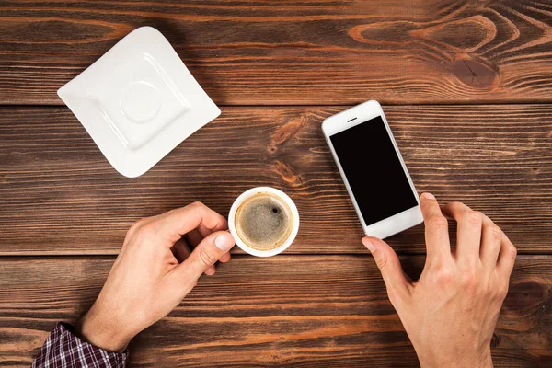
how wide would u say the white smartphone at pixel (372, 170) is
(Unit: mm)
59 millimeters
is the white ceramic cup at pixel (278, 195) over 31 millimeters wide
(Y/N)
Y
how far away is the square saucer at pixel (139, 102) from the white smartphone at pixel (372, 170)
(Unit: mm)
229 millimeters
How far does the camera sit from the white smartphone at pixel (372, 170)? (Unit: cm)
61 centimeters
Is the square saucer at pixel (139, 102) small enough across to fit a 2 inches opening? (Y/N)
N
